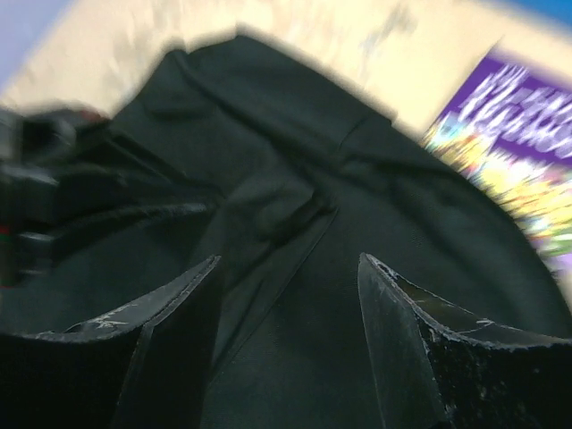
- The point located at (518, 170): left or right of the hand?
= right
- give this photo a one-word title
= fabric
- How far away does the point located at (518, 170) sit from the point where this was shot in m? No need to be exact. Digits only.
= 0.23
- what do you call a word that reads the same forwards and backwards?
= it's called a palindrome.
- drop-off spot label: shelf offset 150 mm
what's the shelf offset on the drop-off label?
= 150 mm
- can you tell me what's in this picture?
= a blurry close-up of black fabric, maybe a bag or piece of clothing, lying on a light surface with dark gripper fingers at the bottom and a colorful purple item off to the right.
